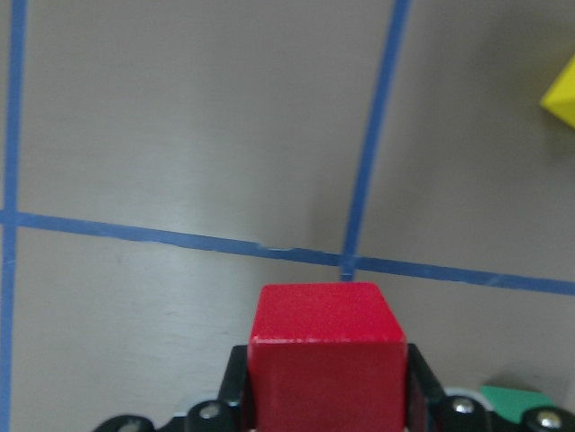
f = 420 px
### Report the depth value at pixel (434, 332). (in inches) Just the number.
11.9

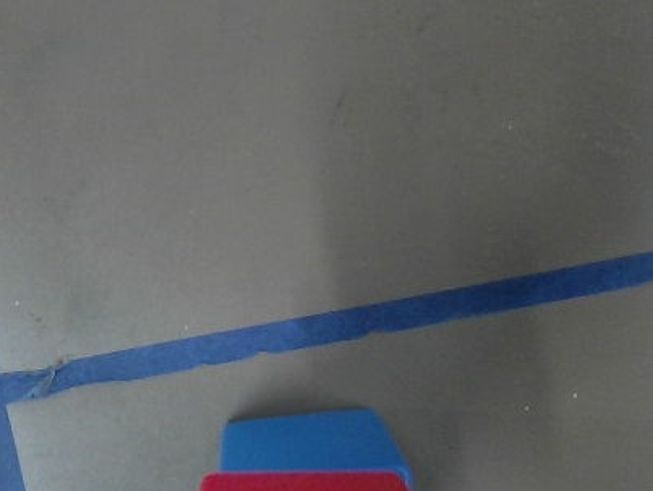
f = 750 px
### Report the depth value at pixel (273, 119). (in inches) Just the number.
8.9

